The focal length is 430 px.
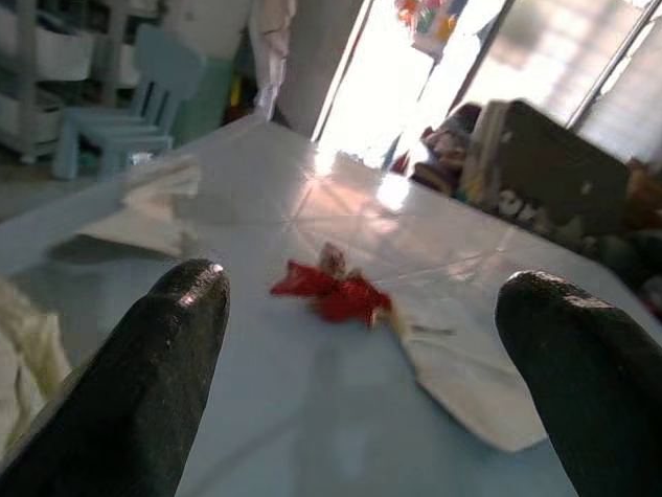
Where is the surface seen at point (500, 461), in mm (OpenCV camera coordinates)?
(108, 136, 269)

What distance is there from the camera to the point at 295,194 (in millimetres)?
533

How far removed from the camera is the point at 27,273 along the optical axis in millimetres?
251

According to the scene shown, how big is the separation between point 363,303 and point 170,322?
0.845 feet

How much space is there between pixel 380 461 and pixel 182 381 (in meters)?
0.20

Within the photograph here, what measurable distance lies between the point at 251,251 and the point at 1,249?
17.3 cm

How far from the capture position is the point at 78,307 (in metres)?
0.25

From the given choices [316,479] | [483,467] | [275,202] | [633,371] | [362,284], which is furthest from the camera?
[275,202]

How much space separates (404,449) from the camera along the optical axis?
0.819 ft

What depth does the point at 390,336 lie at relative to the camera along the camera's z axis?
341mm

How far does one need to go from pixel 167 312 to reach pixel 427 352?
292mm

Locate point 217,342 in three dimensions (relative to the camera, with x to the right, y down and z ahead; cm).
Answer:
(-2.5, 2.1, 9.5)

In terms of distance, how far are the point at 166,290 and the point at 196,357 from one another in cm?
1.4

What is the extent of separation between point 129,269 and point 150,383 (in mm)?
252

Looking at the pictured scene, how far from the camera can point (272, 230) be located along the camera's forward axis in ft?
1.38

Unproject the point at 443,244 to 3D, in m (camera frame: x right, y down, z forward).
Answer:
(0.159, -0.006, 0.595)

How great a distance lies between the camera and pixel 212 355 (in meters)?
0.09

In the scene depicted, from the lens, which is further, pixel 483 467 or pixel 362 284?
pixel 362 284

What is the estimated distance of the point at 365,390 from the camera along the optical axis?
0.916ft

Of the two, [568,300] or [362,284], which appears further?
[362,284]

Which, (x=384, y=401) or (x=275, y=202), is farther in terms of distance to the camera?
(x=275, y=202)

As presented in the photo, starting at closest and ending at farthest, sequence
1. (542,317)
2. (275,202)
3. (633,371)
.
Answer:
(633,371) < (542,317) < (275,202)

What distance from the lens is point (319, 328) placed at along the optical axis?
316mm
